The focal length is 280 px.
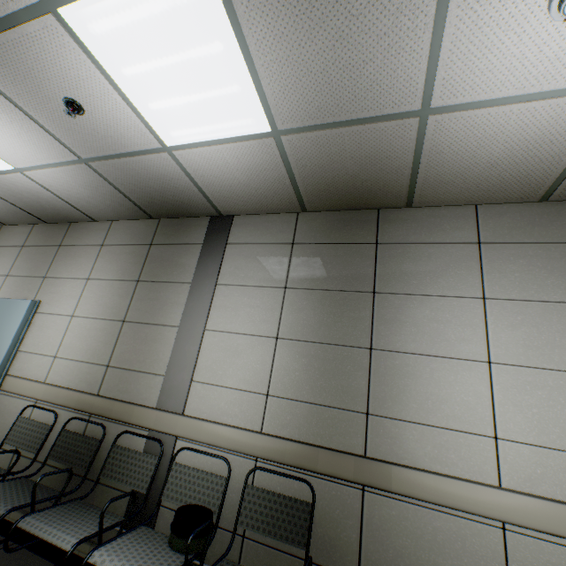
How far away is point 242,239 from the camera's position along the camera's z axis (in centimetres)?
311

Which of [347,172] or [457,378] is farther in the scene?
[347,172]

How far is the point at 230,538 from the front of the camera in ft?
6.86

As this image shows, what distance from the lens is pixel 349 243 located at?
271 cm

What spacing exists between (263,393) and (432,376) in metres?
1.34

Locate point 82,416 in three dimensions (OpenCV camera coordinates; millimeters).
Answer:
(-2021, 1343, 2855)

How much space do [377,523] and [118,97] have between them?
345cm

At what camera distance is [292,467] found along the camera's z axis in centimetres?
215

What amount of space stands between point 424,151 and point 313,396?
2041mm

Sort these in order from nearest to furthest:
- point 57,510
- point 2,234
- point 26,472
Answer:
point 57,510 → point 26,472 → point 2,234

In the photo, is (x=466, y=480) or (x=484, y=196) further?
(x=484, y=196)

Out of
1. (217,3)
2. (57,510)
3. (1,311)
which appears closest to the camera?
(217,3)

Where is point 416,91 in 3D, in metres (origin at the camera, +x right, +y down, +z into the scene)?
(0.79, -1.13, 1.67)

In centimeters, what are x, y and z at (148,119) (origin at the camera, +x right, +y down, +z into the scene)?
(-104, -125, 218)

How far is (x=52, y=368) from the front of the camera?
3209mm

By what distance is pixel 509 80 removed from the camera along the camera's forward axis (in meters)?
1.54

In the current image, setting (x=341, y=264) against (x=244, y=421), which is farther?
(x=341, y=264)

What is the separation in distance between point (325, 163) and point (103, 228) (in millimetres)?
3250

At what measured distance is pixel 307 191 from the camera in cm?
266

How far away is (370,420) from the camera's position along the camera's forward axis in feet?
6.93

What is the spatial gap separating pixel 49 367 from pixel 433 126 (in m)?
4.39

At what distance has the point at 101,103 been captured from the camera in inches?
82.7

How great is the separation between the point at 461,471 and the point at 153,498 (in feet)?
7.69
